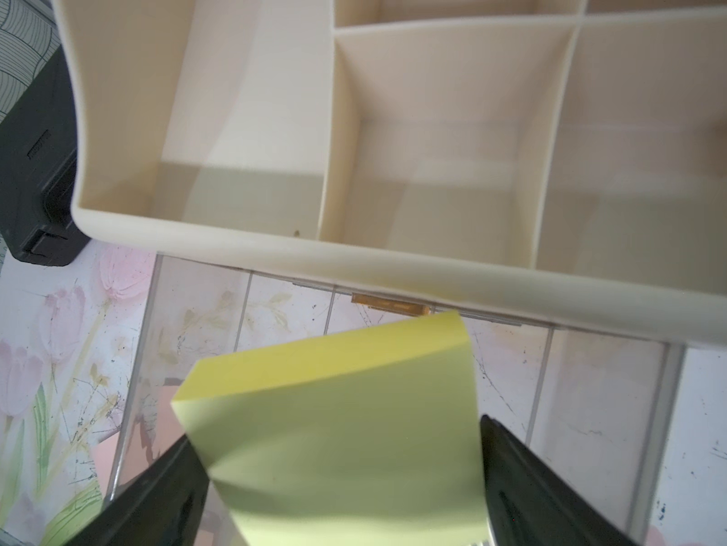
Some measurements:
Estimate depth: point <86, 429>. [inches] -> Approximately 14.9 inches.
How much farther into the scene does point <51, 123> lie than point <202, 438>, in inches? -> Point <51, 123> is 11.3 inches farther back.
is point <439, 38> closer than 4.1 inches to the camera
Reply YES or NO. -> YES
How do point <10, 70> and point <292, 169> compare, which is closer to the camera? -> I'd say point <292, 169>.
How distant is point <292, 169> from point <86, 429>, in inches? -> It's about 19.4 inches.
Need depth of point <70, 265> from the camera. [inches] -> It's about 16.2 inches away.
